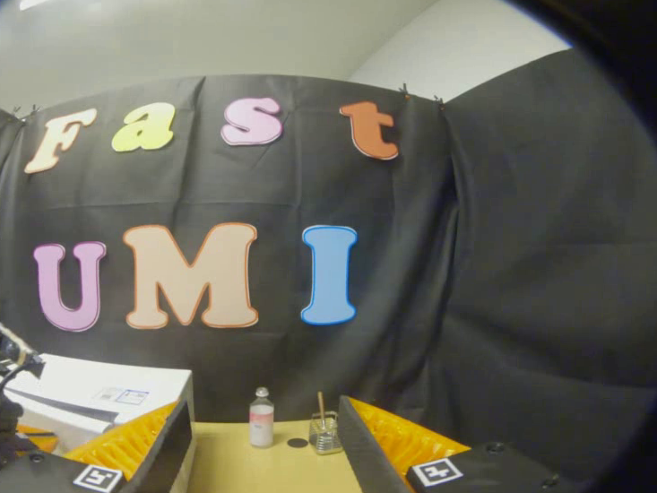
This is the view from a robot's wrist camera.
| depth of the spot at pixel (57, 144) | 25.0 inches |
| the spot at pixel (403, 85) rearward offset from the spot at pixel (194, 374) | 15.6 inches |
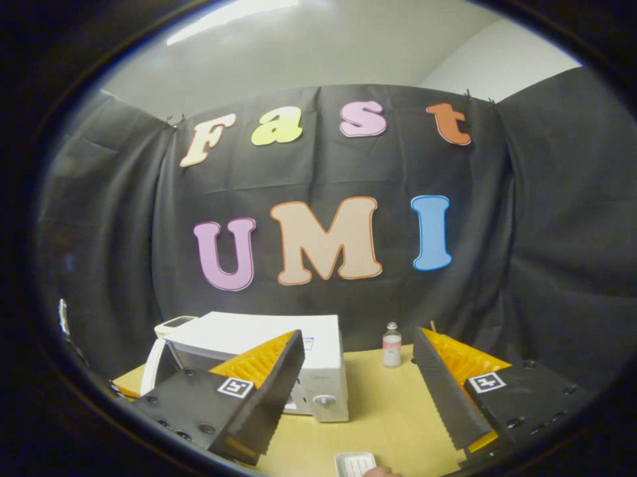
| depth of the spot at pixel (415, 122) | 28.9 inches |
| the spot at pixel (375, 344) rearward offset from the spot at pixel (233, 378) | 25.8 inches |
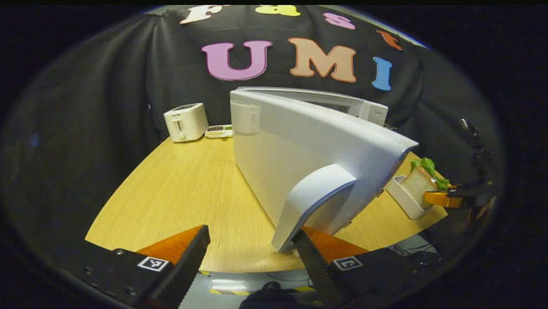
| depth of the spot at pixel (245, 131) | 11.3 inches |
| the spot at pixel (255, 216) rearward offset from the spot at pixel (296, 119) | 5.3 inches |
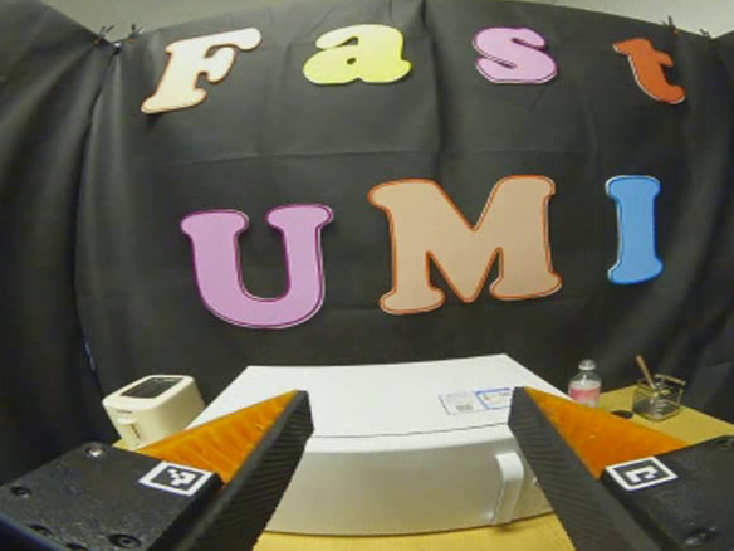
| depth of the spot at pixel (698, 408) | 22.9 inches |
